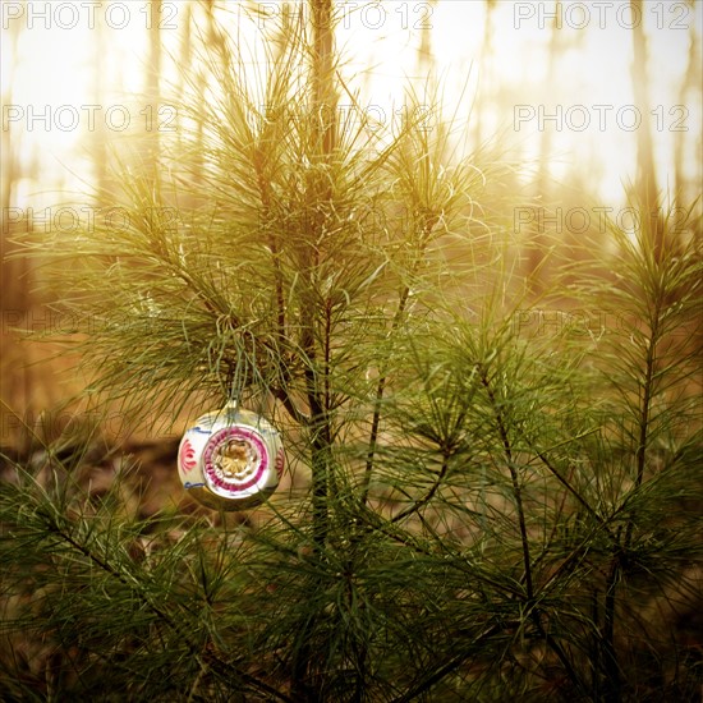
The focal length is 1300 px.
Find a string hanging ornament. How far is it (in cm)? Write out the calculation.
Position in the image: (230, 459)
Edges: (179, 474), (281, 444)
Span in pixels = sqrt((281 - 179)^2 + (474 - 444)^2) = 106 px
True span ≈ 6.5 cm
Distance = focal length * true span / span in pixels = 1300 * 6.5 / 106 = 79.7 cm
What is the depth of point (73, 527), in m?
0.813
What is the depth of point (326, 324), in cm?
78.8
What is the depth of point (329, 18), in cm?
79.2
